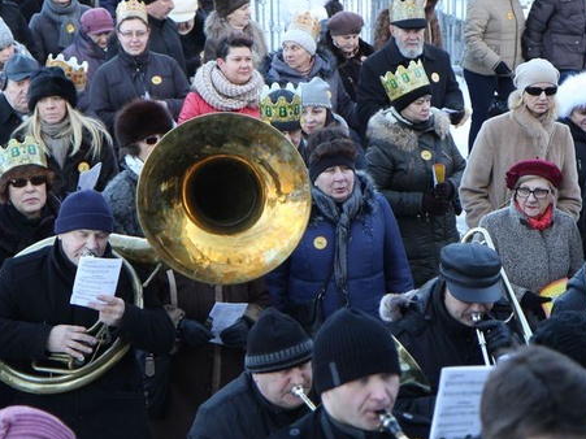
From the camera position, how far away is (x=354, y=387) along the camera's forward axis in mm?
3673

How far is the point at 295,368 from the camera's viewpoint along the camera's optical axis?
14.7 ft

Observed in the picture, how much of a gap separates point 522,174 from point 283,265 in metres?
1.14

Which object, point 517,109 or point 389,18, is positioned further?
point 389,18

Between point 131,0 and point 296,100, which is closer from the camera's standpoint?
point 296,100

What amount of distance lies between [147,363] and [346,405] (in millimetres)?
2438

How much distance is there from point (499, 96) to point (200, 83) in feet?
12.8

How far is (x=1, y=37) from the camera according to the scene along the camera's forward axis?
9047 mm

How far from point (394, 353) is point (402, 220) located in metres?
3.68

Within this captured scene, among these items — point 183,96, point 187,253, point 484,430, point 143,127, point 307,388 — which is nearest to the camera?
point 484,430

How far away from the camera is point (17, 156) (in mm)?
6420

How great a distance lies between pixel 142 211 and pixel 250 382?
102 cm

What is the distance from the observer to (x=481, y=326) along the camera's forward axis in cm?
484

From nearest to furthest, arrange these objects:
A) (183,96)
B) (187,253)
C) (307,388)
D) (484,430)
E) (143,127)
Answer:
(484,430) → (307,388) → (187,253) → (143,127) → (183,96)

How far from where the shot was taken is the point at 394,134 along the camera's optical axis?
24.2 feet

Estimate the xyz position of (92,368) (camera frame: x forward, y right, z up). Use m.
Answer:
(5.36, -0.76, -0.57)

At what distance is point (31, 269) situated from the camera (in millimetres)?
5411

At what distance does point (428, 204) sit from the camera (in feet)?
24.1

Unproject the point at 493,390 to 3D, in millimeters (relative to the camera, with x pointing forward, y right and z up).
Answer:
(2930, 423, -361)

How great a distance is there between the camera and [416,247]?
745 centimetres

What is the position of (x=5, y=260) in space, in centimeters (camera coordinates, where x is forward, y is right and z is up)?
(561, -114, -16)

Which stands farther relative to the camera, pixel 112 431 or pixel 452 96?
pixel 452 96

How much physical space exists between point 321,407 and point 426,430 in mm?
354
